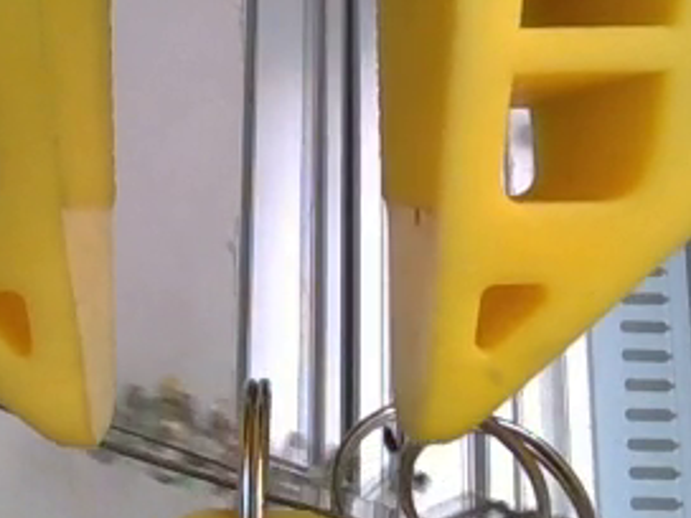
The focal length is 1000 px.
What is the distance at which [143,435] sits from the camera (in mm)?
369

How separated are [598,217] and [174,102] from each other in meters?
0.338

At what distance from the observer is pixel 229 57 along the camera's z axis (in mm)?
401

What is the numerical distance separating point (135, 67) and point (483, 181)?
0.346m

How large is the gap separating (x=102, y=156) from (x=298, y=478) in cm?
29.8

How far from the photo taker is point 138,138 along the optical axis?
39.1 centimetres

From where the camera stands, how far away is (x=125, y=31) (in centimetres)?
39.9

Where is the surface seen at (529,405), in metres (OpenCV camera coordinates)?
(0.068, 0.054, 0.387)

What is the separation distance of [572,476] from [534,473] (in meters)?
0.014

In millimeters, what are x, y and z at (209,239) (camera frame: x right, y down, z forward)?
(-53, -8, 387)

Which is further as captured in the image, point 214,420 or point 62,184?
point 214,420

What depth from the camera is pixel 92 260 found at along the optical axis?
82 millimetres

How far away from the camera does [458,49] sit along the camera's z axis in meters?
0.067

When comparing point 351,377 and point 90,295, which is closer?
point 90,295

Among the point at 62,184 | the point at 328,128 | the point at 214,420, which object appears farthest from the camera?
the point at 328,128

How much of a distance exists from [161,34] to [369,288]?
0.133 m

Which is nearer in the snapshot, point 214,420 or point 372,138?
point 214,420

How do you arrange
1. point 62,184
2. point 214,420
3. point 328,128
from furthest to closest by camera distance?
point 328,128 > point 214,420 > point 62,184

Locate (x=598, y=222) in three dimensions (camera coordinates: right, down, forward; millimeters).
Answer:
(18, -3, 74)

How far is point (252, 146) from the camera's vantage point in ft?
1.303

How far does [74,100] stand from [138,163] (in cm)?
31.9

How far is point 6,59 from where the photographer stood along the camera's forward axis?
65 millimetres

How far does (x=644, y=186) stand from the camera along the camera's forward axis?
73mm
